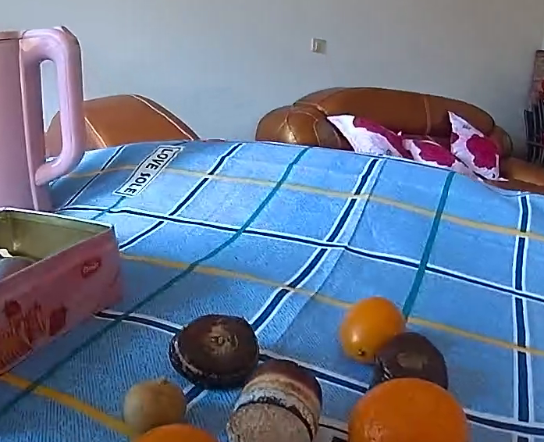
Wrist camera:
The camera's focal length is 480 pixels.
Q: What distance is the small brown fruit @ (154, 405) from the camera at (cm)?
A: Around 17.8 centimeters.
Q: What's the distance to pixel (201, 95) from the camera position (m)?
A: Estimated at 2.554 meters.
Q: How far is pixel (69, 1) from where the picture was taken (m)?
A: That's 2.061 meters.
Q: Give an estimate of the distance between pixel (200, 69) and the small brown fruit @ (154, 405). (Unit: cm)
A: About 253.0 centimeters, straight-line.
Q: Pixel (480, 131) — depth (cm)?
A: Approximately 318.1 centimeters.
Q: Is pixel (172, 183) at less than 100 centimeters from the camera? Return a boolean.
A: True
